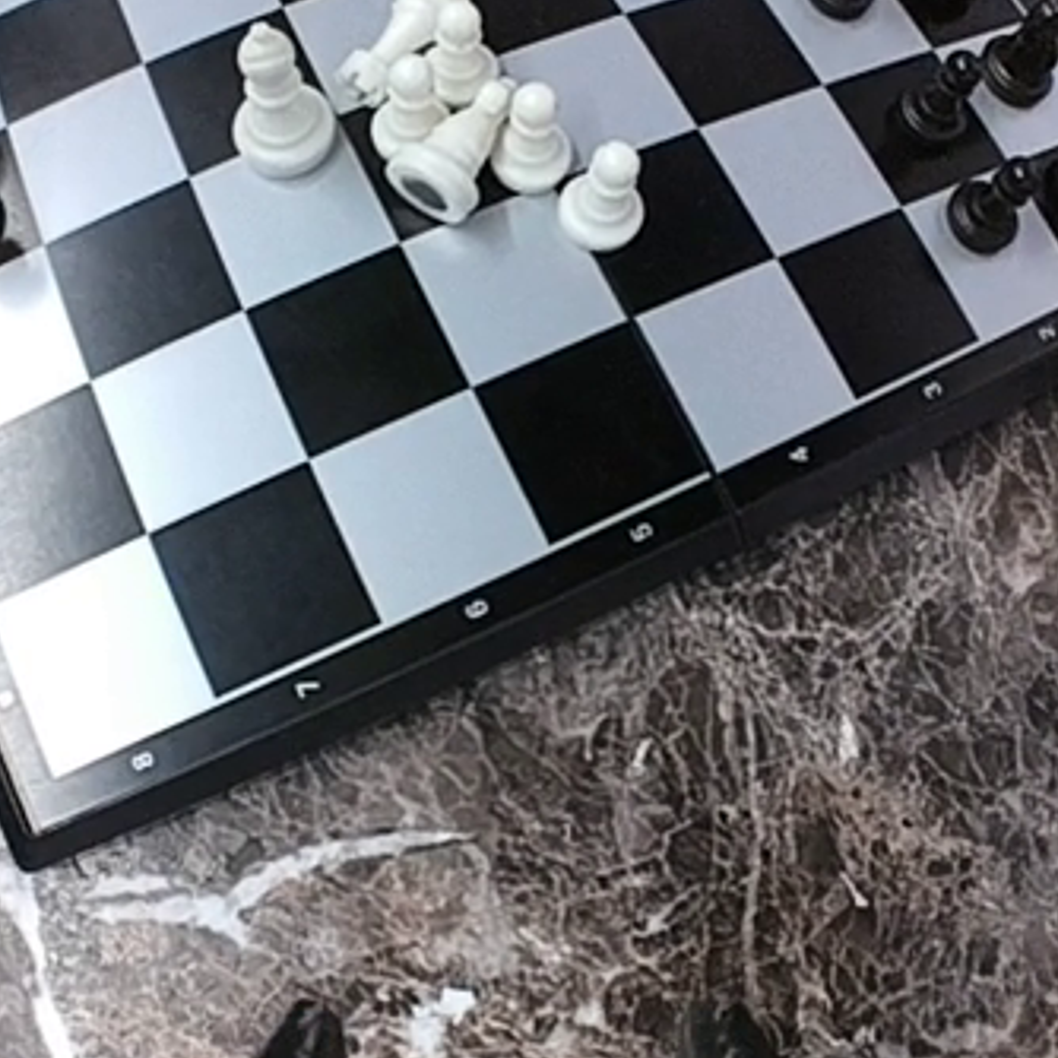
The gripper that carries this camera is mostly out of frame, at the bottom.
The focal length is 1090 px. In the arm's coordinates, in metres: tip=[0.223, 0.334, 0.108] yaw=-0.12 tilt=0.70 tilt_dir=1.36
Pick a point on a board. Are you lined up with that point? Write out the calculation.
Board: at (254, 457)
Going straight down, the gripper lands at: (475, 915)
Gap right in the picture ≈ -0.040 m
Gap up in the picture ≈ 0.081 m
Picture right, in the arm's axes = (cos(yaw), sin(yaw)) = (cos(-0.12), sin(-0.12)) = (0.993, -0.120)
Picture up, in the arm's axes = (-sin(yaw), cos(yaw)) = (0.120, 0.993)
Move = gap right · picture right + gap up · picture up = -0.040 · (0.993, -0.120) + 0.081 · (0.120, 0.993) = (-0.030, 0.085) m
New position = tip + move = (0.223, 0.334) + (-0.030, 0.085) = (0.193, 0.419) m
Length of the move = √((-0.030)² + 0.085²) = 0.090 m
Lined up (within 0.02 m)? 0.090 ≥ 0.02, so no
